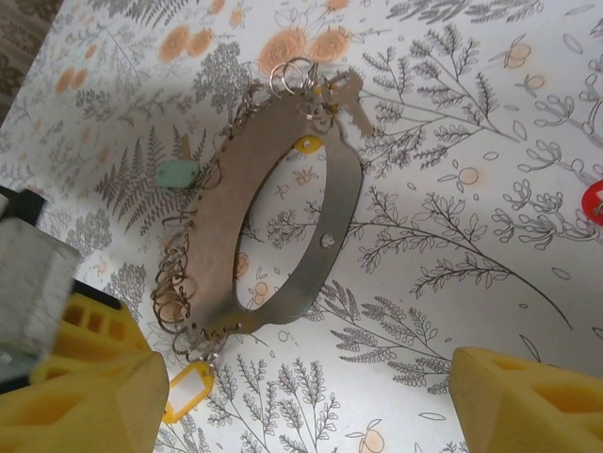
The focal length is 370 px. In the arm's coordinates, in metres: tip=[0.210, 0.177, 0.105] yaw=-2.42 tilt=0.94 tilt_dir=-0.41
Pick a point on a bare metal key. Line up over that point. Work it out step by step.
Bare metal key: pixel (350, 99)
Spot straight below the gripper: (409, 367)
Error right in the picture ≈ -0.017 m
Error up in the picture ≈ 0.156 m
Picture right, in the arm's axes = (cos(yaw), sin(yaw)) = (cos(-2.42), sin(-2.42)) = (-0.751, -0.661)
Picture up, in the arm's axes = (-sin(yaw), cos(yaw)) = (0.661, -0.751)
Move = error right × picture right + error up × picture up = -0.017 × (-0.751, -0.661) + 0.156 × (0.661, -0.751) = (0.116, -0.106) m
Goal = tip + move = (0.210, 0.177) + (0.116, -0.106) = (0.326, 0.071) m
Distance to move = √(0.116² + (-0.106)²) = 0.157 m
Lined up already (within 0.02 m)? 0.157 ≥ 0.02, so no
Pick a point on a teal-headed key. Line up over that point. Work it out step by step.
Teal-headed key: pixel (176, 173)
Spot straight below the gripper: (409, 367)
Error right in the picture ≈ -0.166 m
Error up in the picture ≈ 0.147 m
Picture right, in the arm's axes = (cos(yaw), sin(yaw)) = (cos(-2.42), sin(-2.42)) = (-0.751, -0.661)
Picture up, in the arm's axes = (-sin(yaw), cos(yaw)) = (0.661, -0.751)
Move = error right × picture right + error up × picture up = -0.166 × (-0.751, -0.661) + 0.147 × (0.661, -0.751) = (0.222, -0.001) m
Goal = tip + move = (0.210, 0.177) + (0.222, -0.001) = (0.432, 0.176) m
Distance to move = √(0.222² + (-0.001)²) = 0.222 m
Lined up already (within 0.02 m)? 0.222 ≥ 0.02, so no
